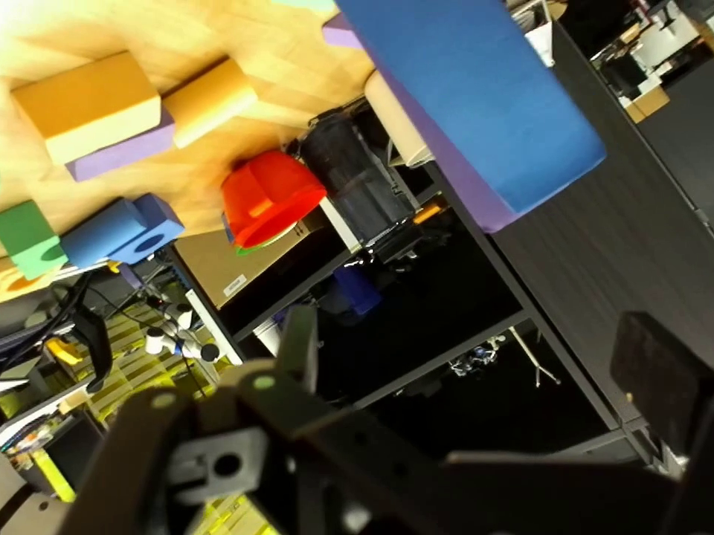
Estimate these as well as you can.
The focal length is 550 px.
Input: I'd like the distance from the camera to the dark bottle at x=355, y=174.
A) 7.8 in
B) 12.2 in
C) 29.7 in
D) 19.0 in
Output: C) 29.7 in
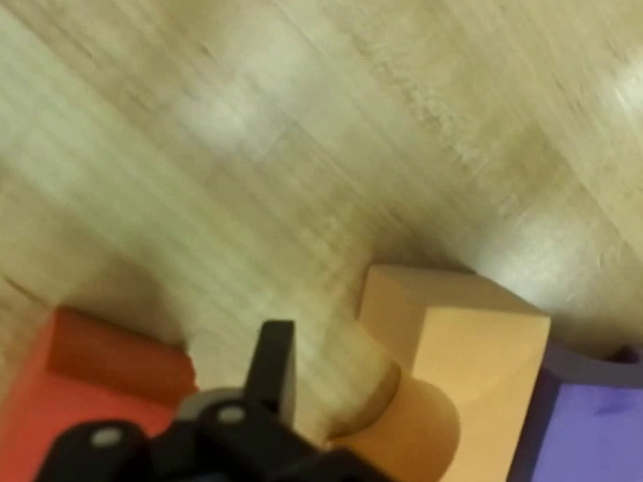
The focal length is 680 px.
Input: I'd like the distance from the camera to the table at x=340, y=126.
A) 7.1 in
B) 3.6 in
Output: A) 7.1 in
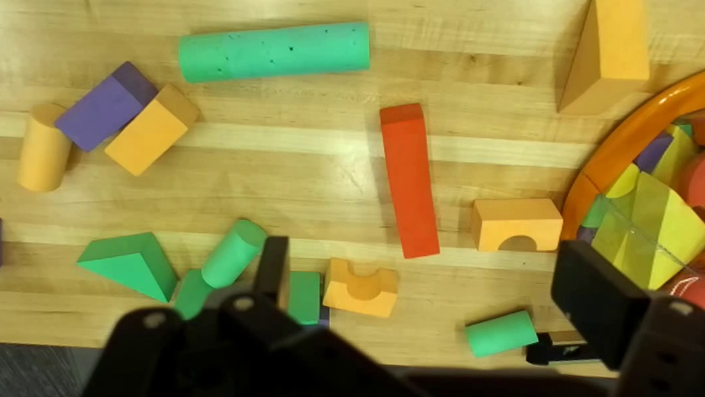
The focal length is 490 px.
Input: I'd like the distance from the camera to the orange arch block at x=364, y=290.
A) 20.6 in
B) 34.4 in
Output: A) 20.6 in
